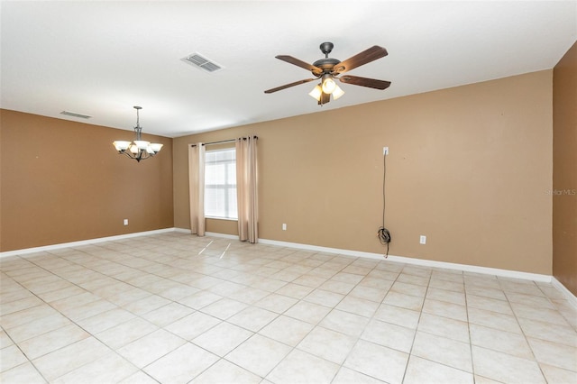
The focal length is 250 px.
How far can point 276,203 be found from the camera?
5359 millimetres

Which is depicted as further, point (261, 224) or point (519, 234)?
point (261, 224)

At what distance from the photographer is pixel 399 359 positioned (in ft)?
5.95

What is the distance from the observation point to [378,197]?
421 cm

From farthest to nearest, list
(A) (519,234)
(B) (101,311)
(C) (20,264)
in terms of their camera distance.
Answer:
1. (C) (20,264)
2. (A) (519,234)
3. (B) (101,311)

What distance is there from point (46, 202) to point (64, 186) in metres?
0.42

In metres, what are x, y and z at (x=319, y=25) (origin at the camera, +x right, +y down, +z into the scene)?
(0.27, -1.45, 2.22)

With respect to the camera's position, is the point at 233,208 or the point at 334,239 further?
the point at 233,208

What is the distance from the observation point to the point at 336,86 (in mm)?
2289

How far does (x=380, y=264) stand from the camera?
396cm

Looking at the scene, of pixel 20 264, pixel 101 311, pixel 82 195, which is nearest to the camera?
pixel 101 311

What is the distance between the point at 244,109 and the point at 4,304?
398 centimetres

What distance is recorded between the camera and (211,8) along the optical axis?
200 cm

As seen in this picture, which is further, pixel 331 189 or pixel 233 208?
pixel 233 208

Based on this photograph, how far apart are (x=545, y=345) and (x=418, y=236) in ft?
6.59

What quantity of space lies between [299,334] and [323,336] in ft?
0.63

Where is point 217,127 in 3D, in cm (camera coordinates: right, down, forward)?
(-169, -154, 605)

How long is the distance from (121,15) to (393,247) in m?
4.34

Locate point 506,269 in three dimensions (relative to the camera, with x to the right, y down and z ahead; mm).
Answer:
(2883, 1021, 3365)

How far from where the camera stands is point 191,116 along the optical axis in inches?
199

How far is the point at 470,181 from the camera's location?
3551mm

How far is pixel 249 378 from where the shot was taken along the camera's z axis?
5.36ft

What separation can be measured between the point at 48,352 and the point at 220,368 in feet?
4.43
